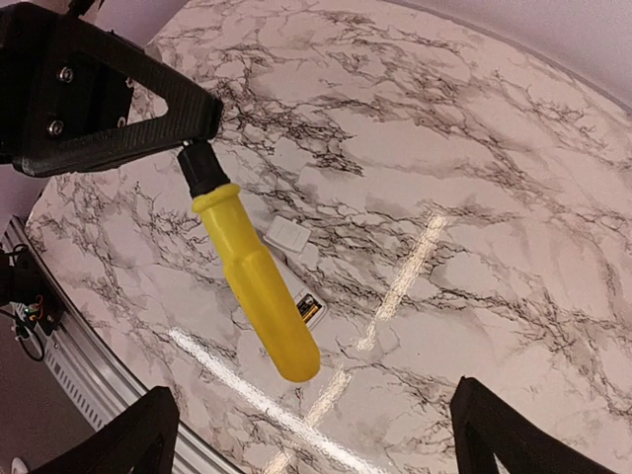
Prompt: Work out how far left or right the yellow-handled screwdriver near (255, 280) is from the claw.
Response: left by 0.021 meters

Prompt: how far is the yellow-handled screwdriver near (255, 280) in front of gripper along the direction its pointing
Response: 0.036 meters

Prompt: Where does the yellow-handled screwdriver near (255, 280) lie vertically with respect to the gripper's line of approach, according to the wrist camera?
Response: up by 0.021 meters

